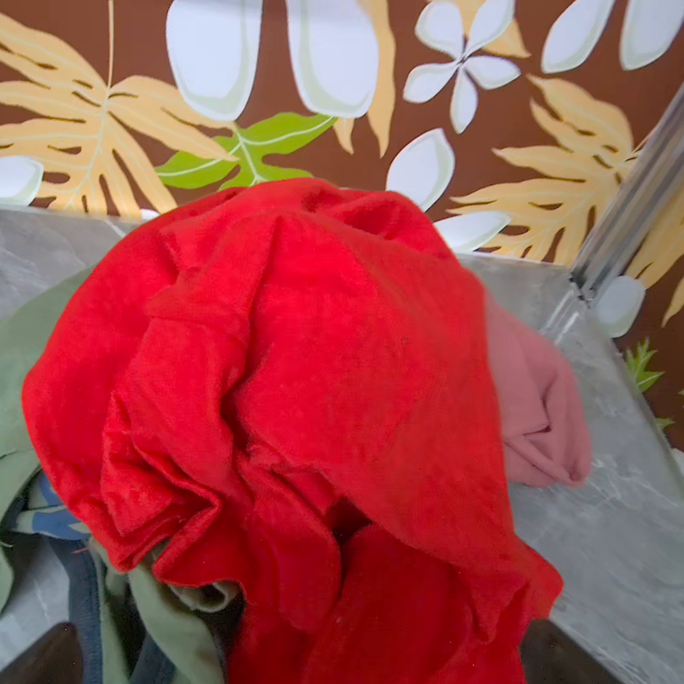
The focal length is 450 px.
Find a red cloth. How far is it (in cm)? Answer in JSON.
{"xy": [263, 401], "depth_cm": 16.5}
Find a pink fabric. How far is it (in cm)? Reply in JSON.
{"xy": [539, 399], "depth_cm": 29.8}
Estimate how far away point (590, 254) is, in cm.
49.9
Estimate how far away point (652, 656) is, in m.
0.25
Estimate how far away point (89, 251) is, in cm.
43.2
